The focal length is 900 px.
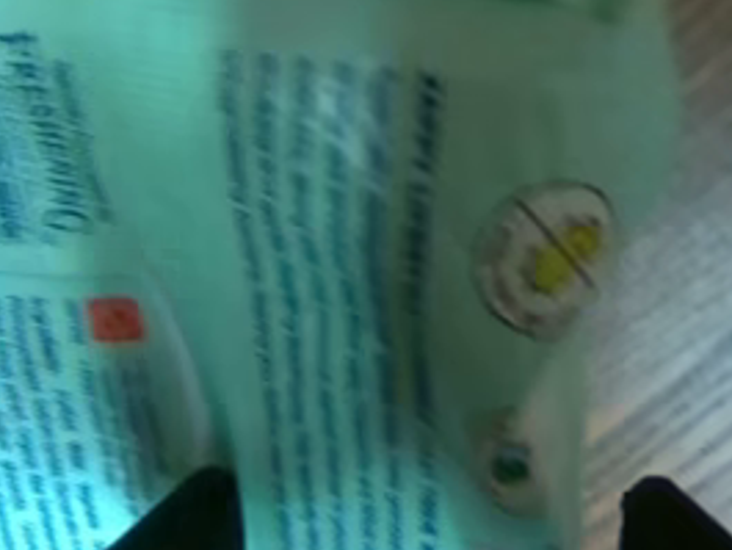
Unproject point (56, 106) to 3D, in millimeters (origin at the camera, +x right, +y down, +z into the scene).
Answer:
(-25, -14, 75)

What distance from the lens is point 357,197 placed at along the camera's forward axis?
0.07 metres

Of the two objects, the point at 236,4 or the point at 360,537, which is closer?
the point at 236,4

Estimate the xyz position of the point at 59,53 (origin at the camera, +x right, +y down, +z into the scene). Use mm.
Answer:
(-24, -18, 72)

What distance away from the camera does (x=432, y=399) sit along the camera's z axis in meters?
0.08

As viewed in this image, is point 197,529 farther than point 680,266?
No

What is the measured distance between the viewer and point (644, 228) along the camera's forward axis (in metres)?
0.19

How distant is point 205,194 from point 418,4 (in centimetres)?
2.4

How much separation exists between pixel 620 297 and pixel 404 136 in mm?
137

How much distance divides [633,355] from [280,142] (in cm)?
15.0

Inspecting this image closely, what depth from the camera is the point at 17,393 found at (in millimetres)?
91

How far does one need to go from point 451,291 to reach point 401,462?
0.02m

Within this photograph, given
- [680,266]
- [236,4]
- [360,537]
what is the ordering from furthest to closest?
[680,266] → [360,537] → [236,4]

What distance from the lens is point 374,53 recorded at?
68 mm

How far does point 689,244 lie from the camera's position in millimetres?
187

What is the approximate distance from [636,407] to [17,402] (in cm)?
15.3

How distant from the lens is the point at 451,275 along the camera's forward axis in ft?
0.25

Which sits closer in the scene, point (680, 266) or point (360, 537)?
point (360, 537)

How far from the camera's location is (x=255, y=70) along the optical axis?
2.74 inches

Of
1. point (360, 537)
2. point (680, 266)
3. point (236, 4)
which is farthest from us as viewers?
point (680, 266)

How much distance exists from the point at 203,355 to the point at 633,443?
0.15 meters

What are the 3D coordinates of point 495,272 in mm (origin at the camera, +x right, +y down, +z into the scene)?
(11, 0, 77)

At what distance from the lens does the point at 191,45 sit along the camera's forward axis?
70 millimetres
